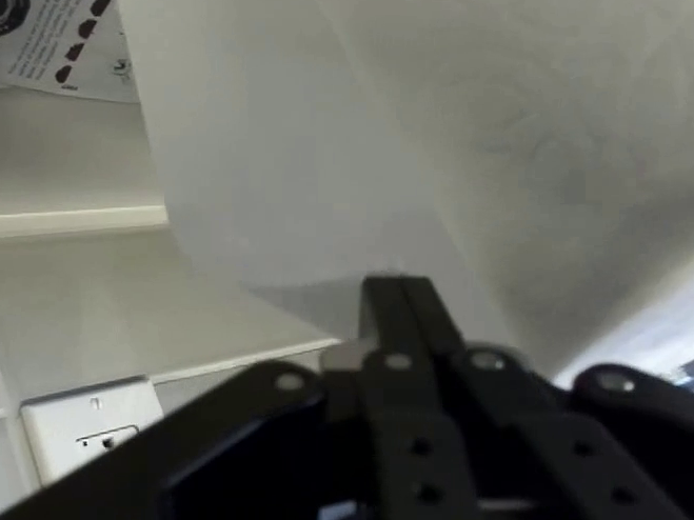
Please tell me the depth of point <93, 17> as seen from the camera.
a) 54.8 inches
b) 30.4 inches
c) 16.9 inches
c
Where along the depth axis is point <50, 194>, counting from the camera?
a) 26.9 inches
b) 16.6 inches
b
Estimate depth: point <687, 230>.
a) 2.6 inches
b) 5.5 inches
b
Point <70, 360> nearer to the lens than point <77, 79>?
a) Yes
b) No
a
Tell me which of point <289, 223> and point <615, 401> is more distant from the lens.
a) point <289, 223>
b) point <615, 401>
a
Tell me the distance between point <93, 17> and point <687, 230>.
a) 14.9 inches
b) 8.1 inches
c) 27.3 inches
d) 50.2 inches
a
